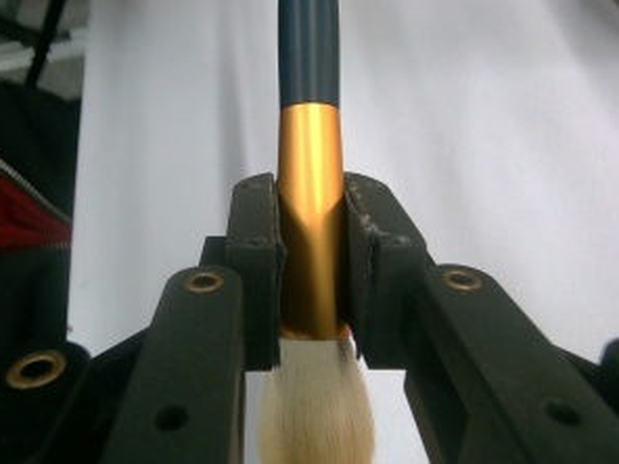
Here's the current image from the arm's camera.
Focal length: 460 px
Where in the image do you see a brush, and how far from the camera (in m)? Answer in JSON. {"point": [310, 136], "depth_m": 0.087}
